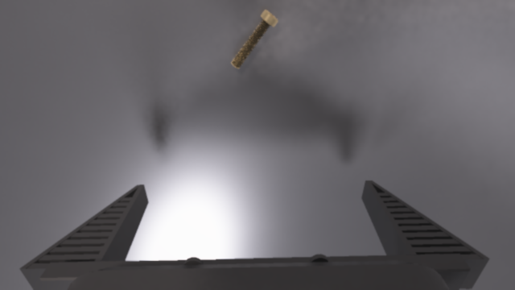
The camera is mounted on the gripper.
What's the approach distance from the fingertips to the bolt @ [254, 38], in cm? about 1 cm
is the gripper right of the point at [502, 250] no
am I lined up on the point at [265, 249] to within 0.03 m no
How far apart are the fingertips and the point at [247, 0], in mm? about 76 mm
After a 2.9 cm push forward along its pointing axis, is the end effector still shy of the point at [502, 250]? no
